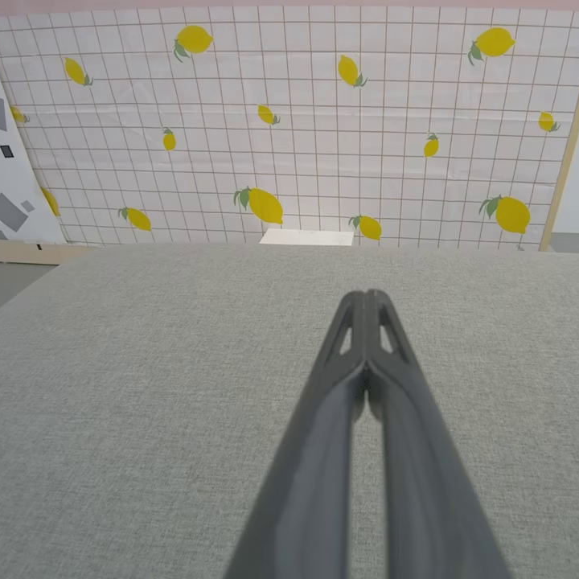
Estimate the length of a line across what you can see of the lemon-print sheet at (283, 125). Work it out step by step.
Real span ≈ 124.7 cm
Opposite edges: (16, 123), (572, 129)
Apparent span = √((572 − 16)² + (129 − 123)²) = 556 px
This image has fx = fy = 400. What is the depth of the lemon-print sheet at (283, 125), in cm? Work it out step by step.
Depth = focal length × real span ÷ apparent span = 400 × 124.7 ÷ 556 = 89.7 cm
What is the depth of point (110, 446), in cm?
23.3
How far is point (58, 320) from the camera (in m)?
0.349
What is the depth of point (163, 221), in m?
1.009
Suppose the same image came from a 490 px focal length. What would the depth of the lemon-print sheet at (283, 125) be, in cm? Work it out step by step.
Depth = focal length × real span ÷ apparent span = 490 × 124.7 ÷ 556 = 109.9 cm
